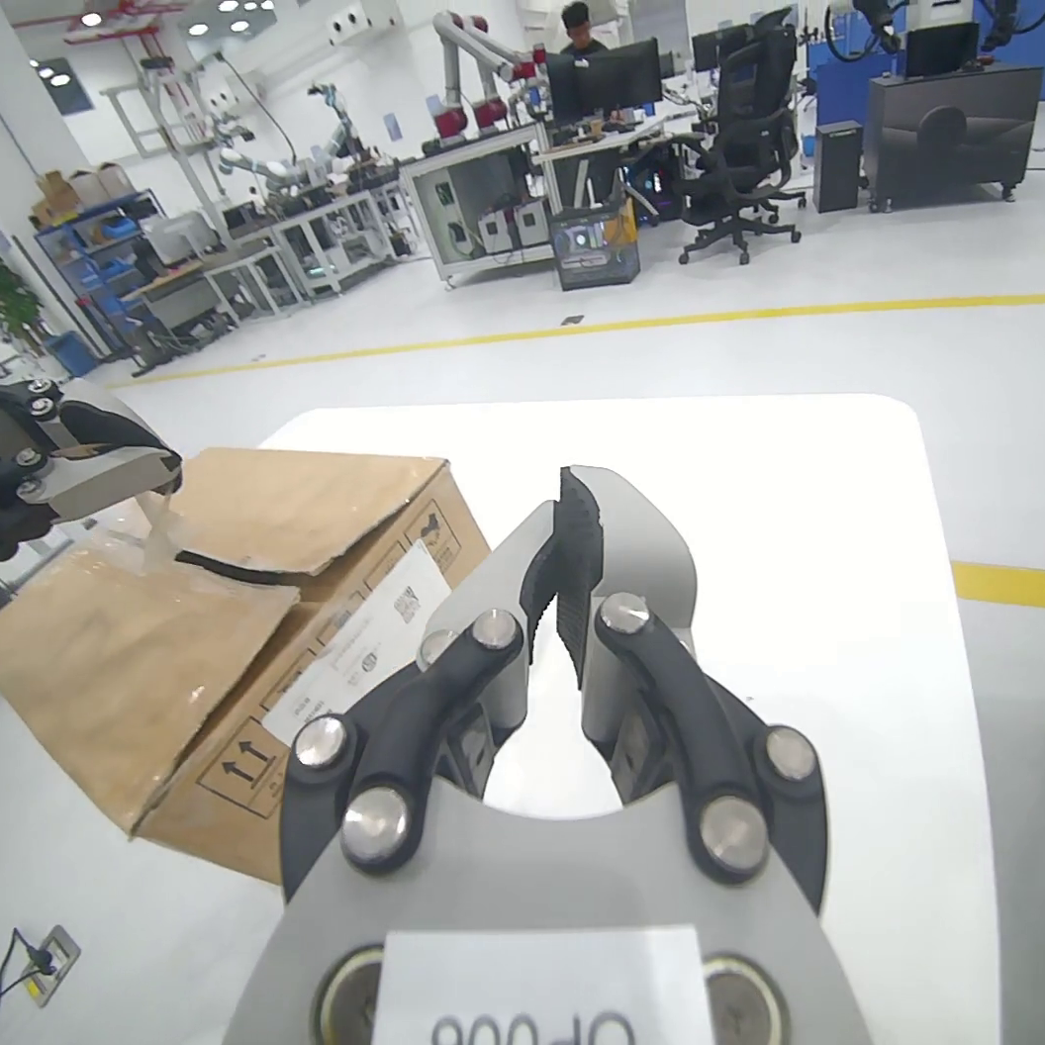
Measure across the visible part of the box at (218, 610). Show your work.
Real span ≈ 24.8 cm
Edges: (96, 804), (318, 454)
Span in the image = √((318 - 96)² + (804 - 454)²) = 414 px
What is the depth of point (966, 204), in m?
2.614
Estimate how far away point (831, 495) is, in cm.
42.2
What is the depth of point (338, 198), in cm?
458.1
